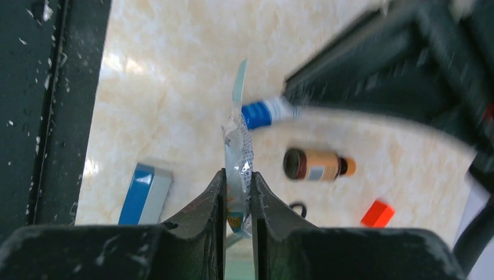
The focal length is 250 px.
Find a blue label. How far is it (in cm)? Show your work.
Pixel: (256, 113)
Endpoints: (253, 103), (260, 127)
Size in the image = sqrt((260 - 253)^2 + (127 - 103)^2) = 25 px
True size ≈ 2.9 cm
Depth = focal length * true size / size in the image = 250 * 2.9 / 25 = 29.0 cm
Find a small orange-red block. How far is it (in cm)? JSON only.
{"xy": [380, 214], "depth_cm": 41.2}
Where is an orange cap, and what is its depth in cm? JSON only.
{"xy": [350, 163], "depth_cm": 35.6}
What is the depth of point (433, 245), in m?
0.033
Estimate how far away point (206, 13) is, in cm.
28.5
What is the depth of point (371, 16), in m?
0.154
